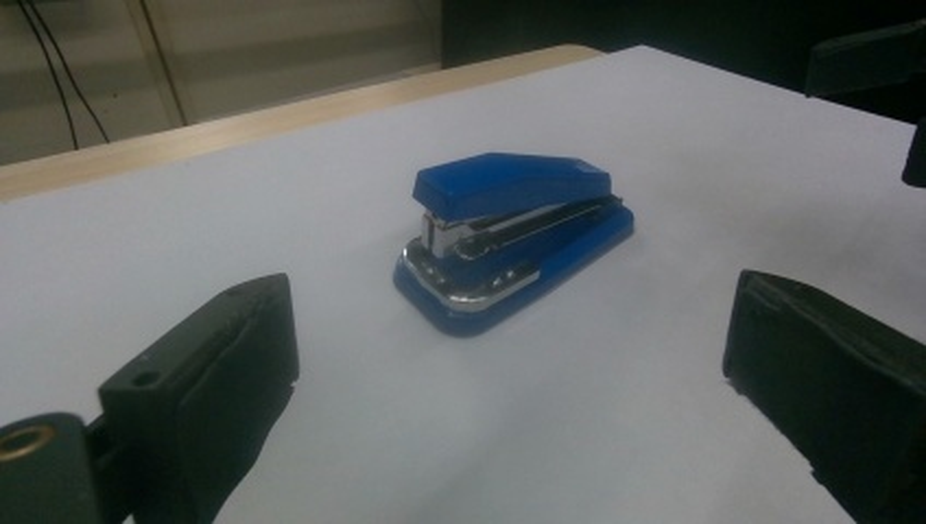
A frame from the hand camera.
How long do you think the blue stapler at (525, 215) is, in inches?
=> I'd say 4.4 inches.
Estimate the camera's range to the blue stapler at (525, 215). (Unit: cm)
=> Maybe 22.0 centimeters.
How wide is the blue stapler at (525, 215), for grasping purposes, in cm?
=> 7.2 centimeters wide.
